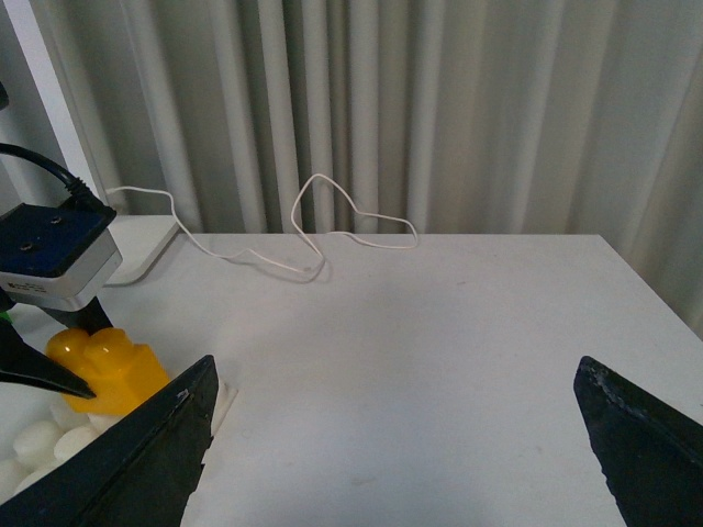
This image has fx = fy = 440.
**Question:** Pixel (661, 124) or pixel (52, 485): which one is nearer the camera? Format: JSON
**Answer:** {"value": "pixel (52, 485)"}

**Question:** Which one's further back, pixel (154, 455) or pixel (38, 45)? Format: JSON
**Answer:** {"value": "pixel (38, 45)"}

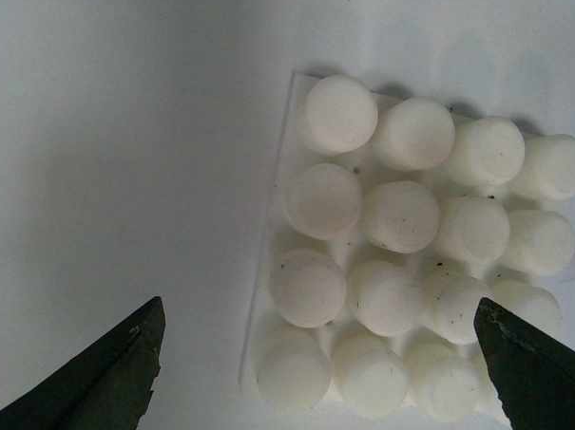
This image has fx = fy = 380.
**Question:** Pixel (263, 383) or pixel (565, 428): which one is nearer the camera? Format: JSON
**Answer:** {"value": "pixel (565, 428)"}

